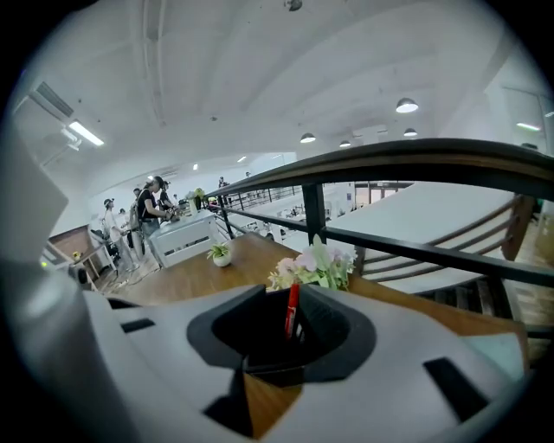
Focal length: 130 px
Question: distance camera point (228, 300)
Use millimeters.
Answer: 70 mm

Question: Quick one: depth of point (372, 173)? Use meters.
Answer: 0.233 m

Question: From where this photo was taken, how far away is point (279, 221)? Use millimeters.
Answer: 616 mm

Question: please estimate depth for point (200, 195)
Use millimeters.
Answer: 2337 mm

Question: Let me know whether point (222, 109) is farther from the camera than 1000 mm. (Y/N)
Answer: Y

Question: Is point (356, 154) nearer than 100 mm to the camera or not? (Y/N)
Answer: N

